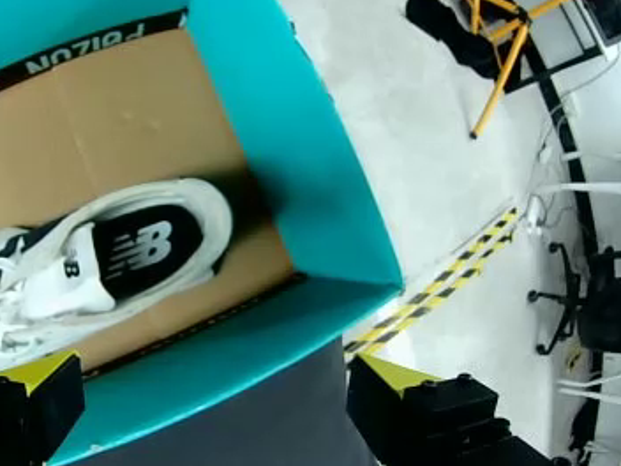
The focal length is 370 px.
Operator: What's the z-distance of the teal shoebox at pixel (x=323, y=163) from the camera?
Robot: Approximately 24.3cm
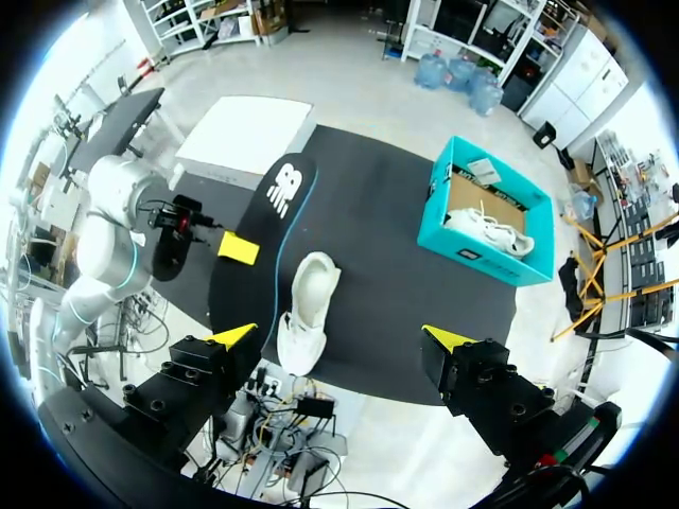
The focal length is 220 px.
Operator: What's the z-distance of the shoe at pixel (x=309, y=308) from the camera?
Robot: Approximately 44.2cm
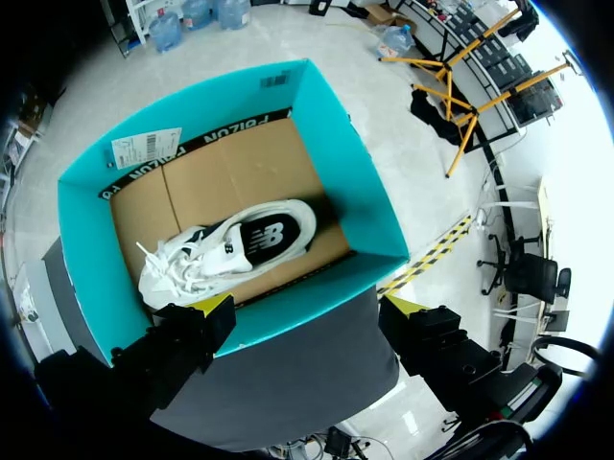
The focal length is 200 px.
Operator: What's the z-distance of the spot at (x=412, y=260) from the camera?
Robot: Approximately 129.7cm
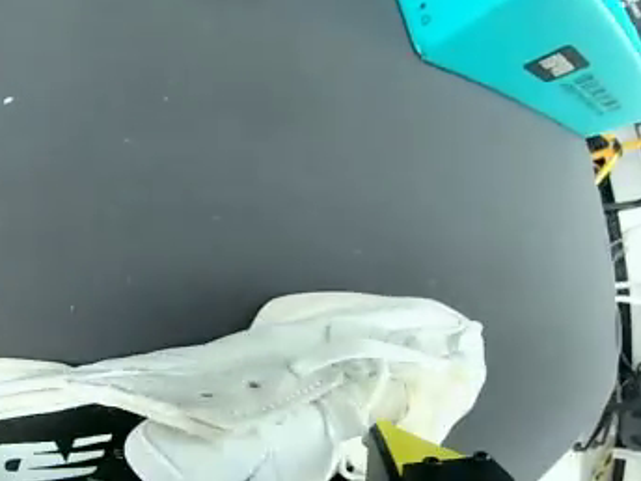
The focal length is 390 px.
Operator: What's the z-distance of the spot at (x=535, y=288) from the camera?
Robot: Approximately 33.5cm
